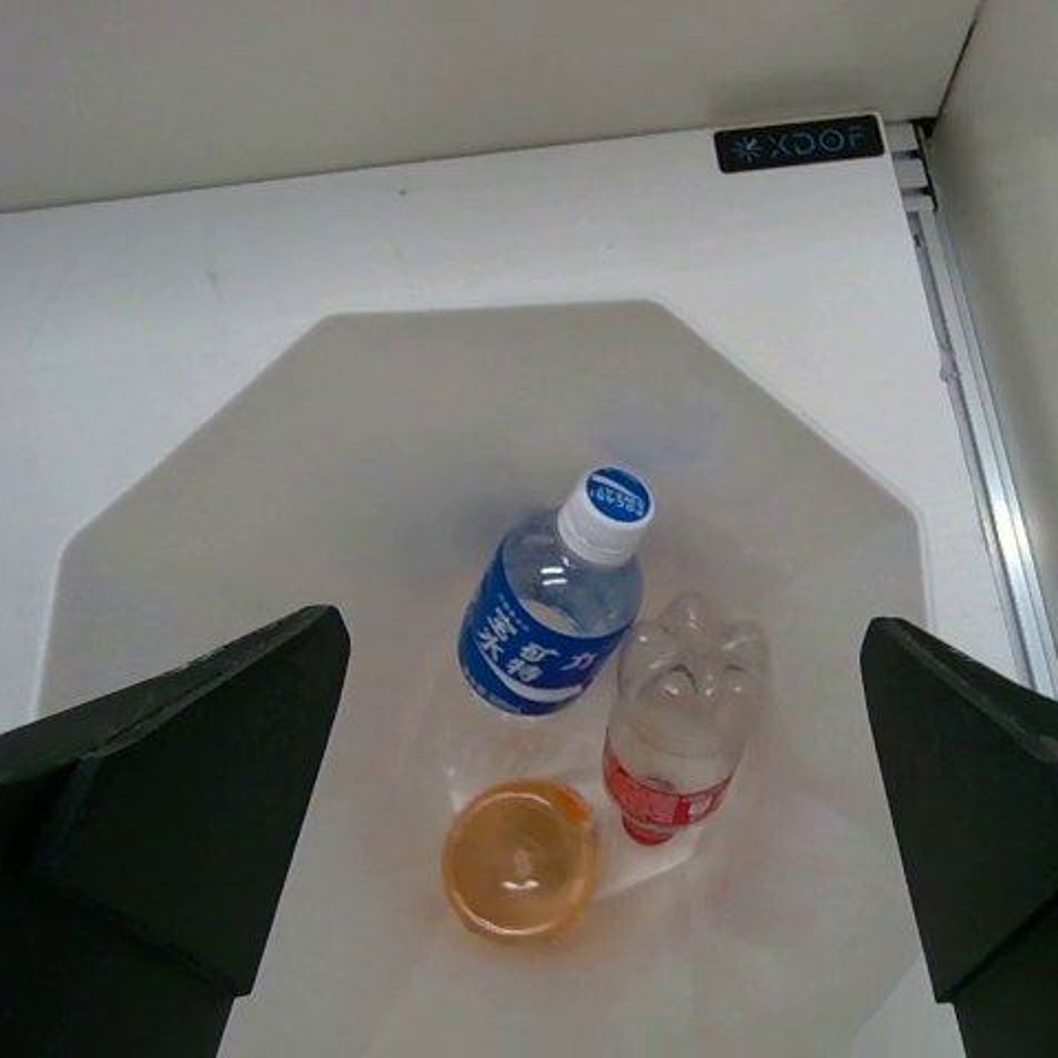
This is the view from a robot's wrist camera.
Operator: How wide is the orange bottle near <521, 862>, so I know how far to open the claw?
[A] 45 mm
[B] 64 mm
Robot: [B] 64 mm
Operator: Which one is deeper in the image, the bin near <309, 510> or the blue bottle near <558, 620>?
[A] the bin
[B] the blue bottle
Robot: [B] the blue bottle
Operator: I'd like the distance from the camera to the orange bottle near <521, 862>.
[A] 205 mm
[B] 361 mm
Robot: [B] 361 mm
